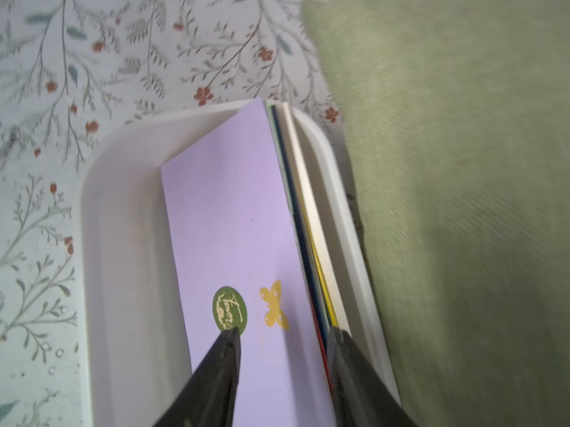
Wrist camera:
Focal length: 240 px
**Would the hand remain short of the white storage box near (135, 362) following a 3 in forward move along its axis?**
no

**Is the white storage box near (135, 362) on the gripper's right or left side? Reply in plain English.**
Compared with the jaws, the white storage box near (135, 362) is off to the left.

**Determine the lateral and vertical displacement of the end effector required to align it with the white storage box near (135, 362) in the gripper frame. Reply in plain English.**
The alignment correction needed for the white storage box near (135, 362) in the gripper's frame is 3.8 in left and 2.6 in down.

